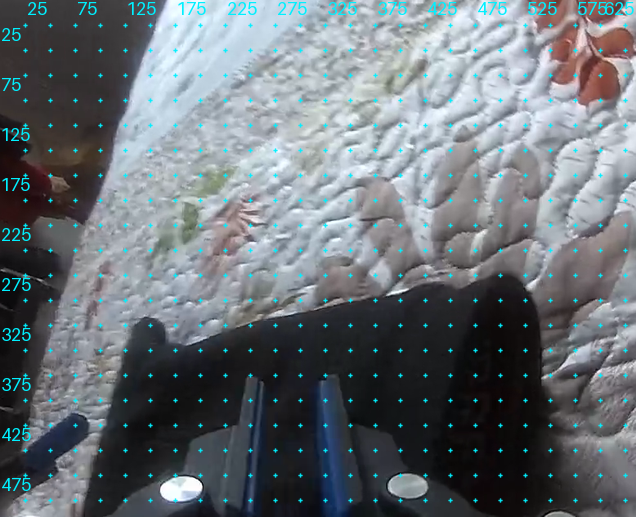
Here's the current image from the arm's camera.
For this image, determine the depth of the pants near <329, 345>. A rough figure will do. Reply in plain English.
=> The pants near <329, 345> sits about 16 cm away.
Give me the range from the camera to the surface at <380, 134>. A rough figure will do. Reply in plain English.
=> It's 23 cm away.
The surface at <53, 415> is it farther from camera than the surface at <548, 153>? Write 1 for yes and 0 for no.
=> 1
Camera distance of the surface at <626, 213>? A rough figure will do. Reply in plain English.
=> The camera is 12 cm from the surface at <626, 213>.
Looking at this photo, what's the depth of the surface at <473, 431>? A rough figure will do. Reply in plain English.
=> Depth: 11 cm.
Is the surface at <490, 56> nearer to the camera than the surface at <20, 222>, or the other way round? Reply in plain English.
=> The surface at <490, 56> is nearer the lens.
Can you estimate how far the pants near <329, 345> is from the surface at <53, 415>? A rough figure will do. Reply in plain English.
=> Approximately 54 cm.
